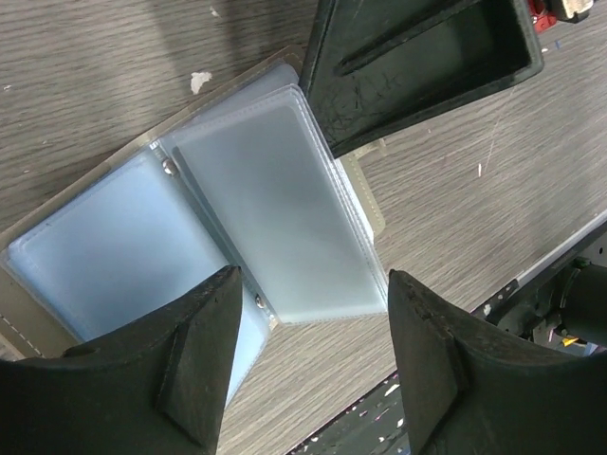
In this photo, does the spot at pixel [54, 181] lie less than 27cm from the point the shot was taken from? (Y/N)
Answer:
Y
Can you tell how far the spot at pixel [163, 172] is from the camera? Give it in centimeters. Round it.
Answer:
From the lens, the spot at pixel [163, 172] is about 15cm away.
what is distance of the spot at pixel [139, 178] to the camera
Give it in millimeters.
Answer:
Measured from the camera, the spot at pixel [139, 178] is 147mm away.
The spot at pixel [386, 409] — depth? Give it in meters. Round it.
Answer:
In this image, the depth of the spot at pixel [386, 409] is roughly 0.25m.
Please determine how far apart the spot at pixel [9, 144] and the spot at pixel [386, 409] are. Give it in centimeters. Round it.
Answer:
A string stretched from the spot at pixel [9, 144] to the spot at pixel [386, 409] would measure 24cm.
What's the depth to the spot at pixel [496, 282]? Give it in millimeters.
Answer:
The spot at pixel [496, 282] sits 292mm from the camera.
